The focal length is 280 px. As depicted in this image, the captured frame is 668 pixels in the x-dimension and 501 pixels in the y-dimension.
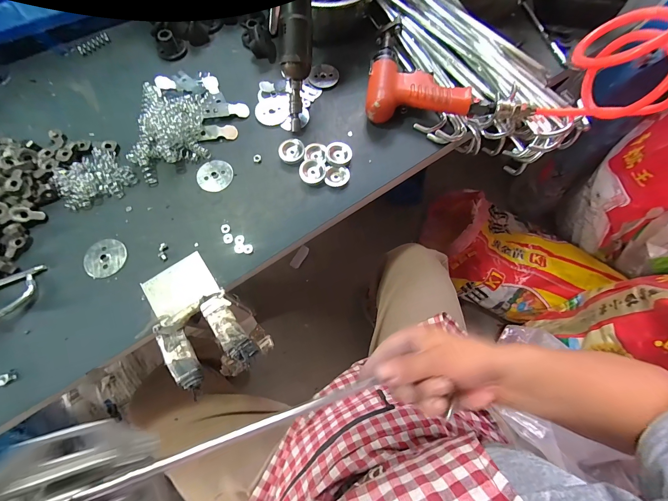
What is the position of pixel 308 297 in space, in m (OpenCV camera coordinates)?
(-0.082, 0.151, 0.913)

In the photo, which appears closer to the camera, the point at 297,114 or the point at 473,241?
the point at 297,114

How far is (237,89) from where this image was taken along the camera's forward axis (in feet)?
1.399

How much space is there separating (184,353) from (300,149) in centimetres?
28.3

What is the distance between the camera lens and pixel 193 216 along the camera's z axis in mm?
361

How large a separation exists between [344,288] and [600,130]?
0.807 m

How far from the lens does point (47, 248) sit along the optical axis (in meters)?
0.341

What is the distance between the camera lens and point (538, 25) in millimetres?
501

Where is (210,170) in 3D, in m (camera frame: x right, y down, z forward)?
(-0.166, -0.107, 0.380)

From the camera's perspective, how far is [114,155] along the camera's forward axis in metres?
0.373

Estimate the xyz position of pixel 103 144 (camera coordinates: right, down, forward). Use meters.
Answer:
(-0.306, -0.141, 0.376)

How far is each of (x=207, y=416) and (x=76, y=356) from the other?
8.31 inches

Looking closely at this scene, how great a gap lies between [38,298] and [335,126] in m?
0.422

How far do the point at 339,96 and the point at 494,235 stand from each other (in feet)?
2.210

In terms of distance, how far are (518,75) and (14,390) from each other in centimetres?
73.3

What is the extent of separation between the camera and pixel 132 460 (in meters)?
0.158

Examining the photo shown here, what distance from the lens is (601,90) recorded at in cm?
66.3

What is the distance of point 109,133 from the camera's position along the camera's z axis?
392mm

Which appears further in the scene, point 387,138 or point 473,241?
point 473,241

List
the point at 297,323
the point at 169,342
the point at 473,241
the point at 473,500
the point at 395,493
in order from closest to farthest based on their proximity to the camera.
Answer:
the point at 473,500, the point at 395,493, the point at 169,342, the point at 473,241, the point at 297,323

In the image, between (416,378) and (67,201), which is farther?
(67,201)

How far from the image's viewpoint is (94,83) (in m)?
0.421

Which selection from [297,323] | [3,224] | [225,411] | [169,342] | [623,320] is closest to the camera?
[169,342]
